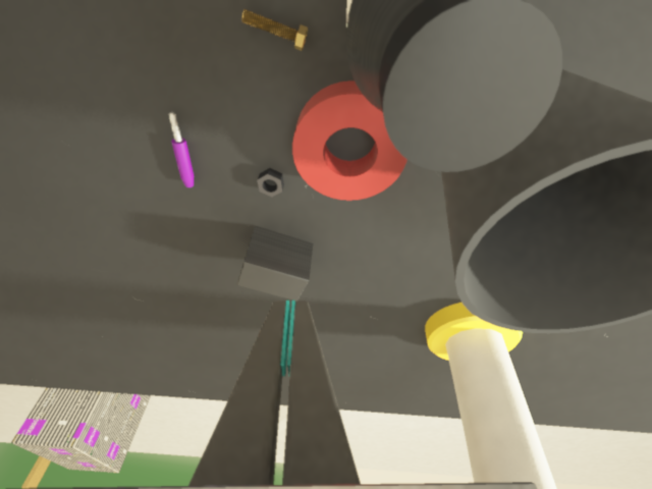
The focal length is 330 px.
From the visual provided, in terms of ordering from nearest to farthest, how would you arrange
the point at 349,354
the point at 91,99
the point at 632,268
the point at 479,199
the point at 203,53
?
the point at 479,199 → the point at 632,268 → the point at 203,53 → the point at 91,99 → the point at 349,354

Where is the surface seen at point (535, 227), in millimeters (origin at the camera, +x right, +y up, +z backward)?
(109, 9, -171)

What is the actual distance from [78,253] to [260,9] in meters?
0.26

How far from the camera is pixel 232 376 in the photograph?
0.47 metres

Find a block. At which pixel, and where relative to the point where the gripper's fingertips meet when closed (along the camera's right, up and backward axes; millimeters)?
(276,264), offset (-24, 8, -123)

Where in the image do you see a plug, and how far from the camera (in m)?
[181, 153], 0.210 m

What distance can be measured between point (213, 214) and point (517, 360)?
38.2 cm

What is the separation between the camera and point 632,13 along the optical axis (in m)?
0.15

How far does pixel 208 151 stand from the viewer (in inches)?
8.54

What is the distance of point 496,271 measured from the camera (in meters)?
0.16

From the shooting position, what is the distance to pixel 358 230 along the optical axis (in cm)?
26.0

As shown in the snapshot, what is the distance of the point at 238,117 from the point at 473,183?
0.14m

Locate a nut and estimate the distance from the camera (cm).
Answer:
[267,186], 23.0 cm

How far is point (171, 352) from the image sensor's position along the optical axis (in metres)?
0.43

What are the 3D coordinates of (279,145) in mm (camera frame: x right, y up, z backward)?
(-30, 64, -211)

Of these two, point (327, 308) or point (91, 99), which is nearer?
point (91, 99)

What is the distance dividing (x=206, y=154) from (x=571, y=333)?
39.4 cm

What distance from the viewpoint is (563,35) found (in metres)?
0.16

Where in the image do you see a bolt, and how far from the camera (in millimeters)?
[276,28], 160 millimeters

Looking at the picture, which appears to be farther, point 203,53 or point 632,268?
point 203,53

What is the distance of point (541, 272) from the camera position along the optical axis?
15.7cm

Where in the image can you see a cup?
(565, 226)

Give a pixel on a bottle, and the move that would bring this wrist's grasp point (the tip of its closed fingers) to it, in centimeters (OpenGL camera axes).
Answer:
(454, 74), offset (3.5, 5.2, 6.3)
